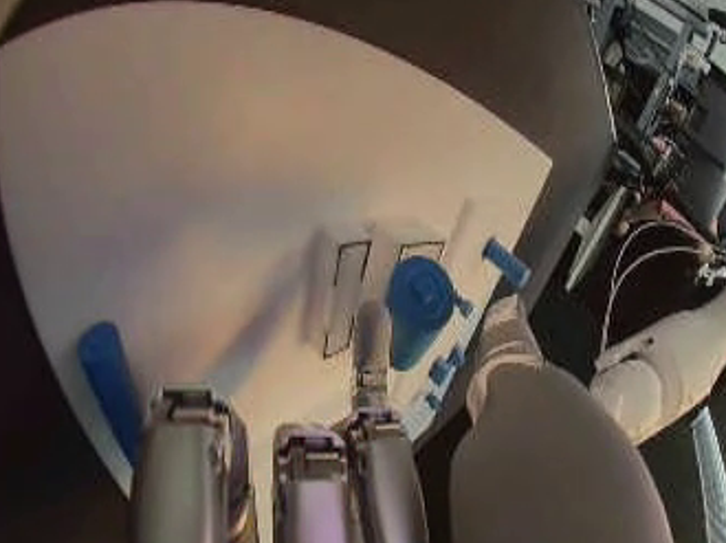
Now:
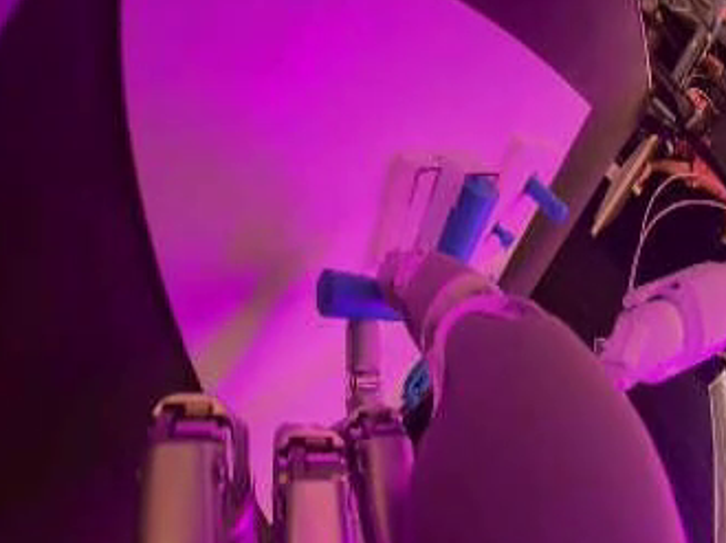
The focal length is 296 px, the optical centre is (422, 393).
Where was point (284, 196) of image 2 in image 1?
[185, 286]
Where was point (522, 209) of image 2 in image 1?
[484, 276]
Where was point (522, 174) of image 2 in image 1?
[479, 239]
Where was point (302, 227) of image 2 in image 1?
[211, 318]
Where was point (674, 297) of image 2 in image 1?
[648, 354]
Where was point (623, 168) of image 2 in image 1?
[593, 222]
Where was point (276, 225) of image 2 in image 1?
[179, 317]
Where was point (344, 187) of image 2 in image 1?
[257, 271]
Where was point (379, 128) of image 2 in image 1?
[293, 201]
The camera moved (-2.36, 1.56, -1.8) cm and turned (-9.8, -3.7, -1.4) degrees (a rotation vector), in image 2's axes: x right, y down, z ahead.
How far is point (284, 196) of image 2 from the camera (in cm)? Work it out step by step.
In image 1: (185, 286)
Lens distortion: too large to triangulate
Estimated depth ≈ 9.9 cm
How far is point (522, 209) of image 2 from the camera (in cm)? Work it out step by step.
In image 1: (484, 276)
Lens distortion: too large to triangulate
Estimated depth ≈ 28.5 cm
